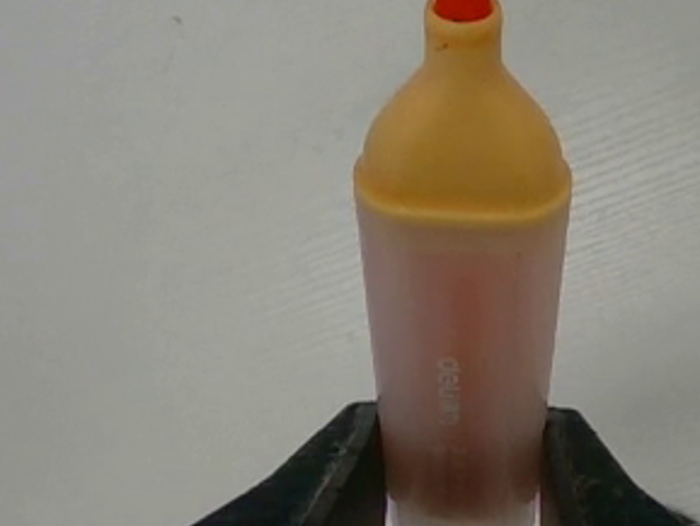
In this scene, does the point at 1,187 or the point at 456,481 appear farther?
the point at 1,187

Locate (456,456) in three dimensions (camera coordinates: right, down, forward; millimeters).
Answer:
(15, 27, 128)

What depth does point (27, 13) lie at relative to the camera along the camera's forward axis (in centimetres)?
44.8

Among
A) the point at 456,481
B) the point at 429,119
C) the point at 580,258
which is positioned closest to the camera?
the point at 429,119

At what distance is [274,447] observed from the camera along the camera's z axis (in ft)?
1.33

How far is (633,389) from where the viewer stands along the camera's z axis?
363 mm

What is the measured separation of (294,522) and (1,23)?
407mm

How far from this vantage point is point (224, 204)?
1.369 ft

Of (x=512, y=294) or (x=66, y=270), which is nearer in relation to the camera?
(x=512, y=294)

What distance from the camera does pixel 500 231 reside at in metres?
0.10

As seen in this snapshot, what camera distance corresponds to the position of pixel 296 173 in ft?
1.34

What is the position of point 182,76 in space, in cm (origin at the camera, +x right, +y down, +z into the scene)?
(-7.0, -7.9, 42.5)

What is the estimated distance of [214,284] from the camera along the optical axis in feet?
1.37

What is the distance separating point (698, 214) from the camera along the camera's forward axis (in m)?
0.36

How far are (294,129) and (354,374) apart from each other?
0.11 meters

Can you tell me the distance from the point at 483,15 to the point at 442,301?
34 mm

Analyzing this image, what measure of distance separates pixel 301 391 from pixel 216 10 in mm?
166

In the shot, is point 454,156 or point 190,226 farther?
point 190,226

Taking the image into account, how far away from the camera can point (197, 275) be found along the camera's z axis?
420mm

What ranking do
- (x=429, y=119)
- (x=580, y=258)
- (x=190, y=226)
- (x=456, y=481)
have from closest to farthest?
(x=429, y=119) < (x=456, y=481) < (x=580, y=258) < (x=190, y=226)

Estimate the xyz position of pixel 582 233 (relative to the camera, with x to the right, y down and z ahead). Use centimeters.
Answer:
(9.3, -1.2, 37.3)

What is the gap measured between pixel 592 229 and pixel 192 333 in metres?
0.17

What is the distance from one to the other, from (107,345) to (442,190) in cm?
35.3
